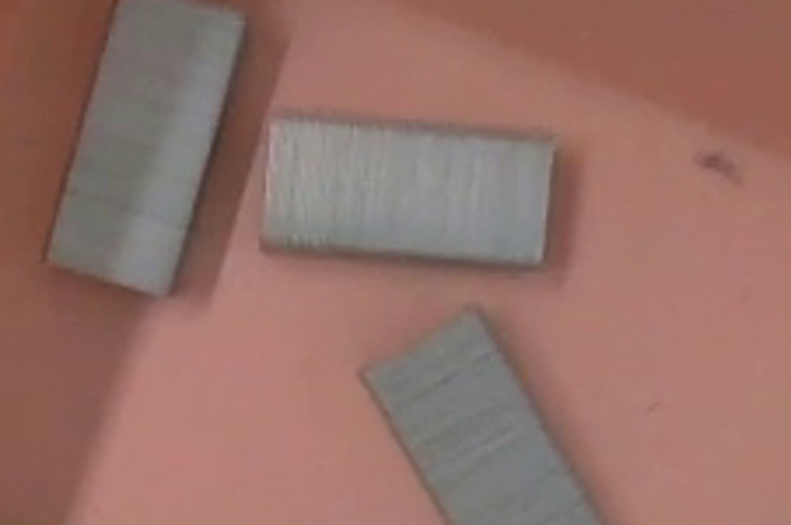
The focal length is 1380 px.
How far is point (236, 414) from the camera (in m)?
0.13
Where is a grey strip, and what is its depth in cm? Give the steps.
Position in the image: (498, 477)
Edges: (433, 492), (545, 427)
Size in the image = sqrt((545 - 433)**2 + (492 - 427)**2) = 129 px
True size ~ 1.2 cm
Distance from the camera = focal length * true size / size in the image = 1380 * 1.2 / 129 = 12.8 cm
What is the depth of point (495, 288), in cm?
13.4
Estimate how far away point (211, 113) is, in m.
0.13
